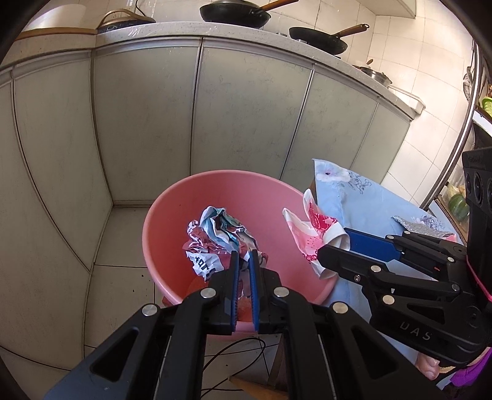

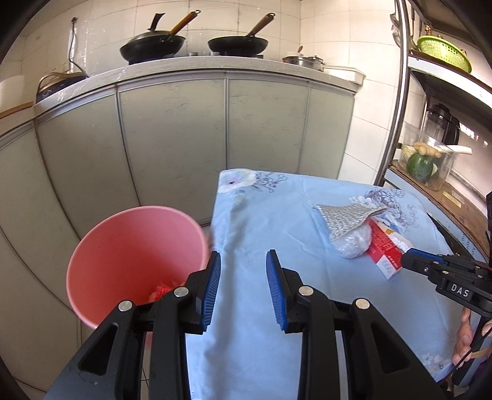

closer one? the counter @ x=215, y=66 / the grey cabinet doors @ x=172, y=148 counter
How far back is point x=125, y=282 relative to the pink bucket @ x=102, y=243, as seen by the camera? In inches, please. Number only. 1.7
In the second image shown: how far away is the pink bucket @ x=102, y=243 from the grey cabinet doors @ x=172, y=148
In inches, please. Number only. 19.1
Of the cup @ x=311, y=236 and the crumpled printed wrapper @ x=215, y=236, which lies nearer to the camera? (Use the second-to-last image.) crumpled printed wrapper
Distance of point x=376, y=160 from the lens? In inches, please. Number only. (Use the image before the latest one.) 34.5
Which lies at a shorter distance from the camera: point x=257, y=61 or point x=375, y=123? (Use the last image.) point x=257, y=61
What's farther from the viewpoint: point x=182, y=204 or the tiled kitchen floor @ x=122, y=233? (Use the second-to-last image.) tiled kitchen floor @ x=122, y=233
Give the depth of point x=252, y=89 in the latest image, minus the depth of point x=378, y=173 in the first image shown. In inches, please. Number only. -12.8
